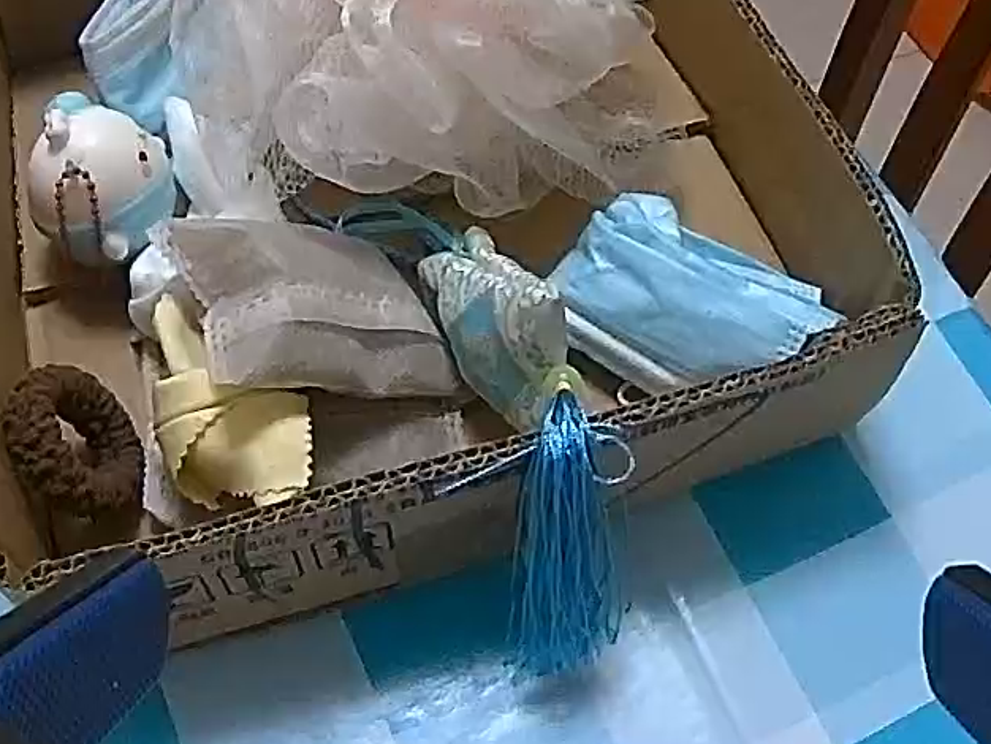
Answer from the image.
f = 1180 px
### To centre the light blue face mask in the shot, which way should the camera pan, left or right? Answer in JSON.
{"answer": "right"}

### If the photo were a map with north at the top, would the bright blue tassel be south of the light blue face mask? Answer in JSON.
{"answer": "yes"}

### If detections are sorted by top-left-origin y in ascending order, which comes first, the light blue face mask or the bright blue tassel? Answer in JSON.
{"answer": "the light blue face mask"}

